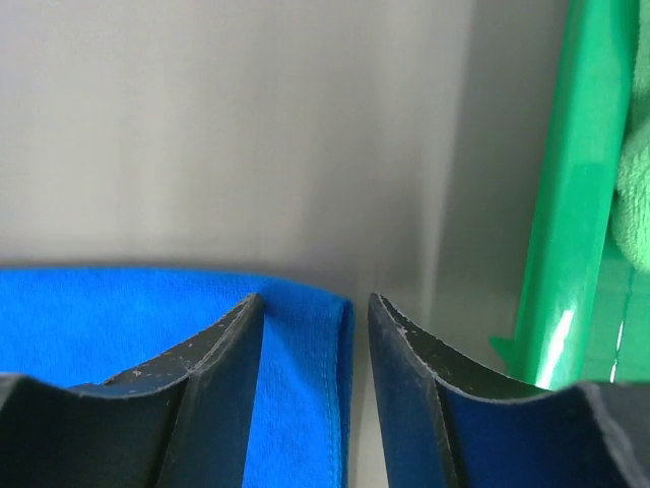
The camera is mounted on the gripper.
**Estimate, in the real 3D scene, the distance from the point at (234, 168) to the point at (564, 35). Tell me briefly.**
About 130 mm.

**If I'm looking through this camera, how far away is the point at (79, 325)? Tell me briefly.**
About 173 mm.

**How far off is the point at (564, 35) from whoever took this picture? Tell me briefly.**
About 137 mm from the camera.

